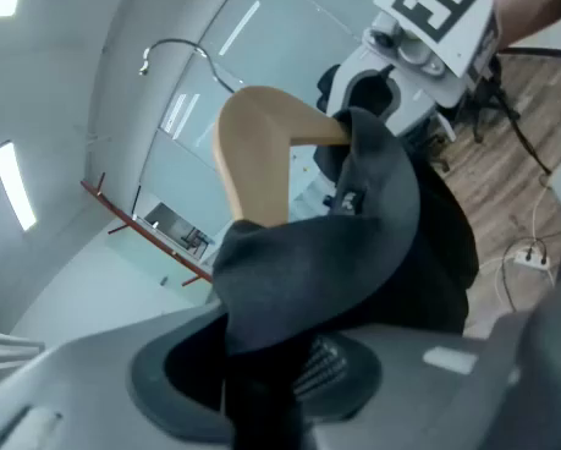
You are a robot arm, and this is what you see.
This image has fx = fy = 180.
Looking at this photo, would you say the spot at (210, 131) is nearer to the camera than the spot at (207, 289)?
yes
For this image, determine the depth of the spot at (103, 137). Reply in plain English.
The range from the camera to the spot at (103, 137) is 1.81 metres.
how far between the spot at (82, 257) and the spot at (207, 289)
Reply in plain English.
The distance of the spot at (82, 257) from the spot at (207, 289) is about 2.33 metres.
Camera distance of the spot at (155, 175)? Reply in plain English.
The depth of the spot at (155, 175) is 2.35 metres.
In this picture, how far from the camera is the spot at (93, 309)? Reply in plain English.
The depth at the spot at (93, 309) is 1.74 metres.
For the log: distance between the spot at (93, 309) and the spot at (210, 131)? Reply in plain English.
Measured in 3D, the distance from the spot at (93, 309) to the spot at (210, 131) is 3.09 metres.
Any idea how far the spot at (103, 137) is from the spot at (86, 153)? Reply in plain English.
Going straight from the spot at (103, 137) to the spot at (86, 153) covers 0.46 metres.
